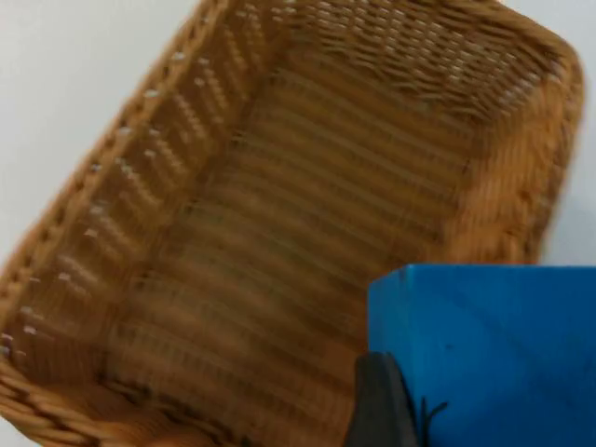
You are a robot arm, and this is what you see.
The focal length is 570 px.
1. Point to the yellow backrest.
I don't see any yellow backrest in this image.
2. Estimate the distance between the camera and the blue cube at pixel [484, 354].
0.102 meters
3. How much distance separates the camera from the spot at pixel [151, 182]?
0.276 meters
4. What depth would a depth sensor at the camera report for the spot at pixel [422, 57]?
0.338 meters
